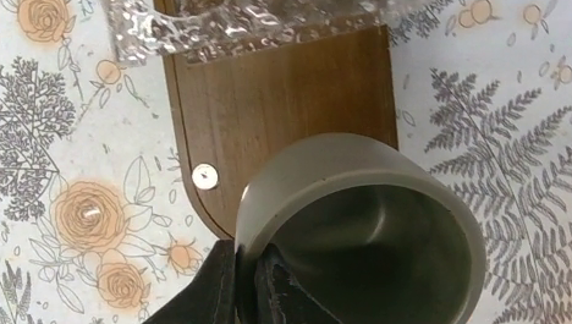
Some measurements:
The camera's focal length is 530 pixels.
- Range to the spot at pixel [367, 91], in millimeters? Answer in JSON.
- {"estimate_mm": 241}
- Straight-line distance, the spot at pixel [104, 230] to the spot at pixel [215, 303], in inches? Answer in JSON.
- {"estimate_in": 7.9}
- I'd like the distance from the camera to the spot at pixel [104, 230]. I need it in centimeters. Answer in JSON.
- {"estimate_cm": 27.7}
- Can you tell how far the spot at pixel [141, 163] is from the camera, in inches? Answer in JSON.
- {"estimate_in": 10.7}
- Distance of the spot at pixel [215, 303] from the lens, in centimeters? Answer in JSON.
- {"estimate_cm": 9.6}
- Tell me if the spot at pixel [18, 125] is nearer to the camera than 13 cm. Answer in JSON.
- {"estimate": false}
